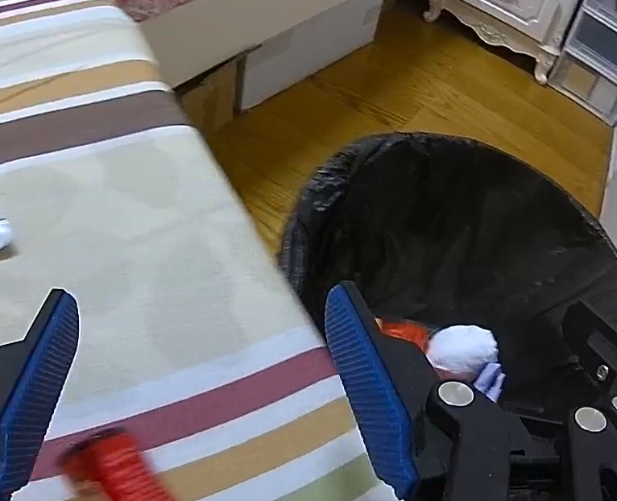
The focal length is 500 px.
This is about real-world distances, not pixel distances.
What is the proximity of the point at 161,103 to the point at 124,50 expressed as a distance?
0.056 metres

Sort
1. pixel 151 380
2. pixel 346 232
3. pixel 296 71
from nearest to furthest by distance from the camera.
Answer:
1. pixel 151 380
2. pixel 346 232
3. pixel 296 71

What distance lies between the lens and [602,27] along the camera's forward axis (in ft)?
4.583

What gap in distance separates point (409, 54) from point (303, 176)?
28.87 inches

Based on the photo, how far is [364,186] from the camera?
1.151 ft

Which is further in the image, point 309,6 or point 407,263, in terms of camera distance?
point 309,6

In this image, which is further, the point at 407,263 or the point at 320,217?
the point at 407,263

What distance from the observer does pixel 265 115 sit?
120.4cm

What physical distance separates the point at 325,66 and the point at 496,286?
3.765 ft

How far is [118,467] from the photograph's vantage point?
111 mm

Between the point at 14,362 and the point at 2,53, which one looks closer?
the point at 14,362

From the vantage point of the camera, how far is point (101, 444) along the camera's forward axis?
113 millimetres

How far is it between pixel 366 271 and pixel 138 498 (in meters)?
0.318

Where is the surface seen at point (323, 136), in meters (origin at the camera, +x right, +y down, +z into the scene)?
(0.040, -0.278, 1.200)

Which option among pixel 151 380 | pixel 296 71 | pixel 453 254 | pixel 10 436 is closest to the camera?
pixel 10 436

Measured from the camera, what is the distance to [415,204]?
0.395 meters

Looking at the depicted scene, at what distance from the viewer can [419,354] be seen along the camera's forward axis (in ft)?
0.324

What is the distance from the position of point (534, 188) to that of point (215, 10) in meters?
0.661

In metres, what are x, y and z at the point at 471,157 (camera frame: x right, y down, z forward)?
(0.132, -0.069, 0.374)

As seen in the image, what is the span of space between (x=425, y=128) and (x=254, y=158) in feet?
1.668

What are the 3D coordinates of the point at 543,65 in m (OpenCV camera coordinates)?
(0.892, -0.620, 1.575)

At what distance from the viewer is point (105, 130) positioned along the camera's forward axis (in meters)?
0.208

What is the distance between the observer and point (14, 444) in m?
0.068
